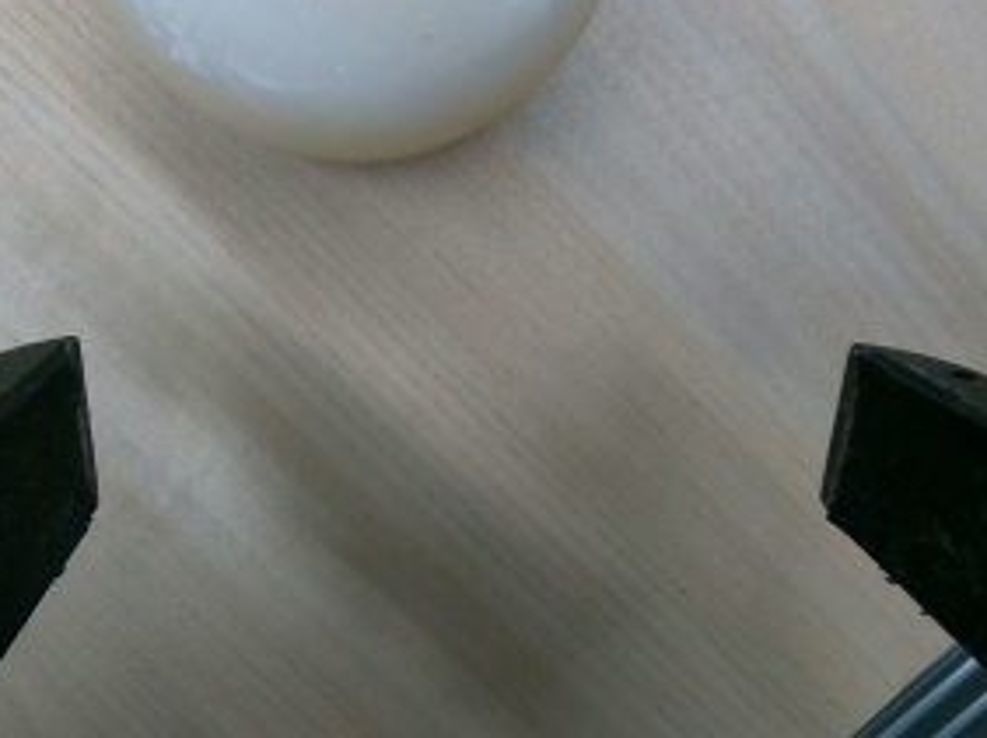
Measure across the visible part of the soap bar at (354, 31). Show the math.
Actual size ≈ 5.1 cm
Edge pixels: (127, 31), (579, 31)
Apparent size = 579 - 127 = 452 px
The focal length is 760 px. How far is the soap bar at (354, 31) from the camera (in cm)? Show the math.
Distance from the camera = focal length · actual size / apparent size = 760 · 5.1 / 452 = 8.6 cm
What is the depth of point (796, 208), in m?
0.121
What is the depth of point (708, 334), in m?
0.123
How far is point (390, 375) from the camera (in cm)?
12.4
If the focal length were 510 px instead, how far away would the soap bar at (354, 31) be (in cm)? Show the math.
Distance from the camera = focal length · actual size / apparent size = 510 · 5.1 / 452 = 5.8 cm
